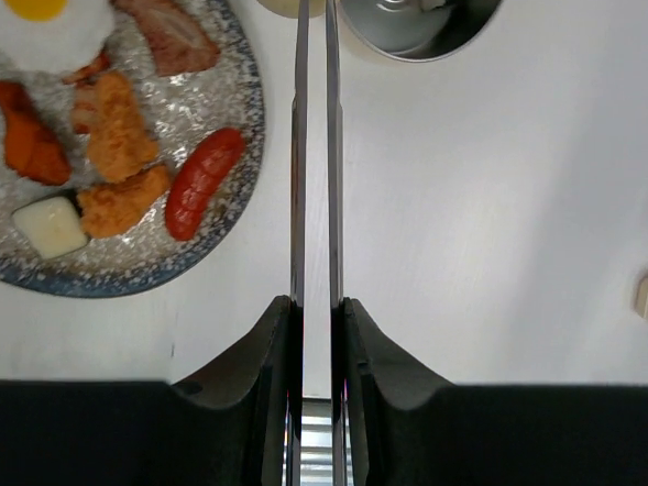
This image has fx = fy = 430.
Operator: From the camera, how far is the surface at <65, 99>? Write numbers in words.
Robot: thirty centimetres
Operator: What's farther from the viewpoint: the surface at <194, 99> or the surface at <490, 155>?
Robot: the surface at <490, 155>
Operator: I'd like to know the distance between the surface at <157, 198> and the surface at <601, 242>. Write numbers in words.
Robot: forty centimetres
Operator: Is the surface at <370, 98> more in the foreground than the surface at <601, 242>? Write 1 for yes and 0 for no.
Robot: 1
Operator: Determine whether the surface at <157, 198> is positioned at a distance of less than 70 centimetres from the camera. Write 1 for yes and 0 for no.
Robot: 1
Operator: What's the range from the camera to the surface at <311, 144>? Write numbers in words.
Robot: thirty-four centimetres
